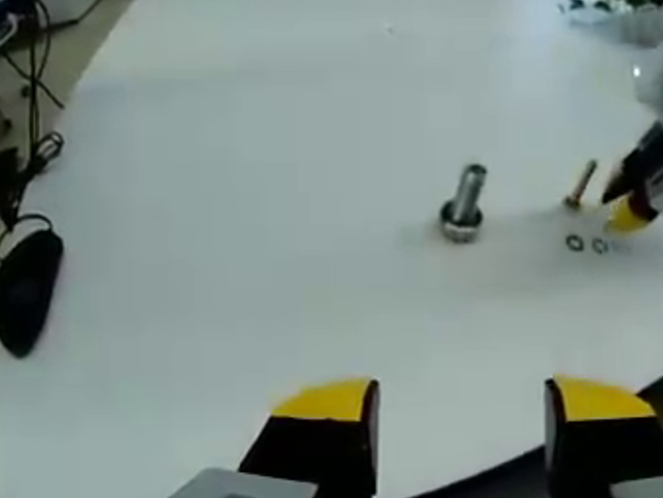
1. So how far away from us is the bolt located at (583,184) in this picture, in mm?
329 millimeters
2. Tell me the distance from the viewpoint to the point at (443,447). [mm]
234 millimeters
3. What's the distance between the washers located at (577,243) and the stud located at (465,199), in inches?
4.9 inches
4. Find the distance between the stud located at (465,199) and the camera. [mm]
308 millimeters
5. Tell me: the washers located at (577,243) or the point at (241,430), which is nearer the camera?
the point at (241,430)
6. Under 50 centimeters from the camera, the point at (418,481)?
yes
